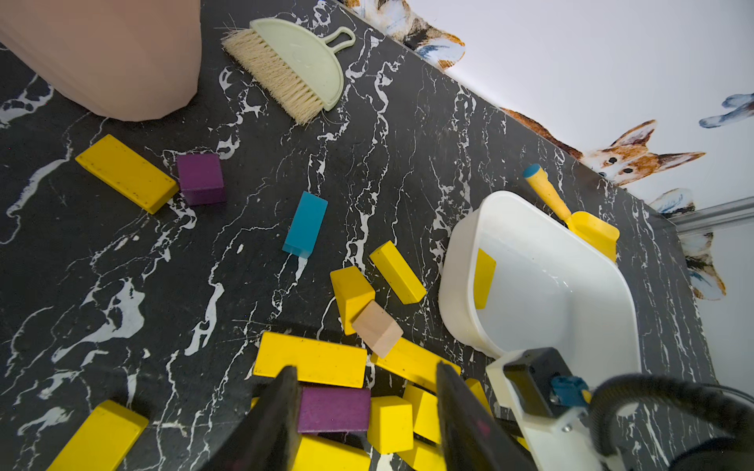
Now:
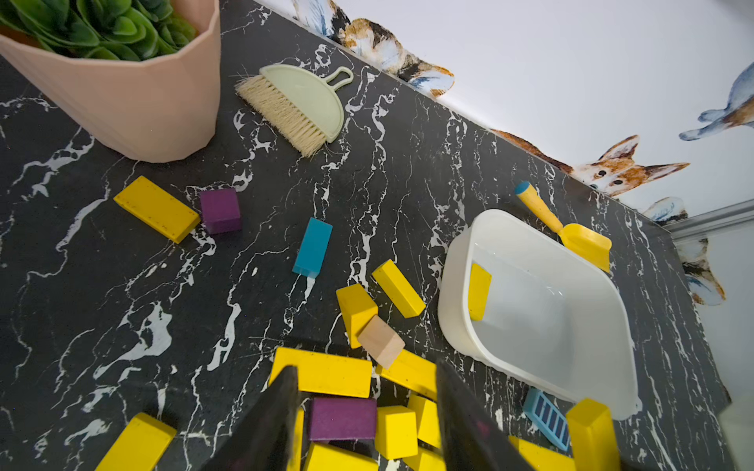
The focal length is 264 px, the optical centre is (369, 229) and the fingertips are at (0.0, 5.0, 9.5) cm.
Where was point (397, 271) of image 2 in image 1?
[397, 254]
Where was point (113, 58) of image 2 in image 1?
out of view
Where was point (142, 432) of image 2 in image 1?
[107, 422]
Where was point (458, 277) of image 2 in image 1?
[463, 263]
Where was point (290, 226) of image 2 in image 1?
[281, 200]
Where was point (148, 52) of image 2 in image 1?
out of view
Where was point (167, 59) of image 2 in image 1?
out of view
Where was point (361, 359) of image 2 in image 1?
[355, 346]
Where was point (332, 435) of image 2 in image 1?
[322, 427]
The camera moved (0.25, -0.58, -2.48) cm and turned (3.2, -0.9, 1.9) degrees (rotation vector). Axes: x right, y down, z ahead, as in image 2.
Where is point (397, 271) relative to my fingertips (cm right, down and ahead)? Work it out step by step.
Same point in image 1: (397, 254)
Lens distortion: small
Corrected for the turn = (397, 254) rotated by (-3.2, 0.9, -1.9) degrees = (402, 268)
Disparity in x = 402 - 397 = 5 px, too small to triangulate
Estimated depth ≈ 27.7 cm
Right of the camera ≈ 3.0 cm
Down from the camera ≈ 4.2 cm
Offset = (right, down, depth) - fingertips = (3.0, 4.2, 27.7) - (0.0, 5.0, 9.5) = (3.0, -0.8, 18.2) cm
Between the fingers? no
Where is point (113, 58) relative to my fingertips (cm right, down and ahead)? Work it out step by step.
Same point in image 1: out of view, so can't triangulate
Estimated depth ≈ 16.3 cm
Right of the camera ≈ -15.8 cm
Down from the camera ≈ -9.9 cm
Offset = (right, down, depth) - fingertips = (-15.8, -9.9, 16.3) - (0.0, 5.0, 9.5) = (-15.8, -14.9, 6.8) cm
Between the fingers? no
